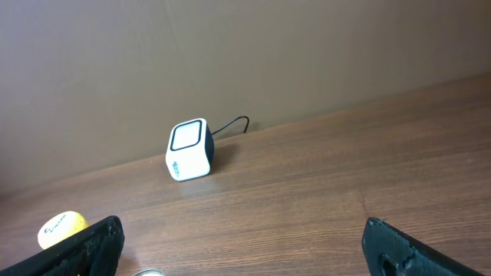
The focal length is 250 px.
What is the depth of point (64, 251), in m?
0.07
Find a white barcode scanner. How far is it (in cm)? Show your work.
Pixel: (192, 146)
Endpoints: (166, 155), (213, 143)
Size in the image = √((213 - 166)² + (155 - 143)²) = 49 px
True size ≈ 10.4 cm
Depth = focal length × true size / size in the image = 250 × 10.4 / 49 = 53.1 cm
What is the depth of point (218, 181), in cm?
48.5
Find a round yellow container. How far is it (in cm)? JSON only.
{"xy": [69, 222], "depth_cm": 33.9}
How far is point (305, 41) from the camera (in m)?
0.55
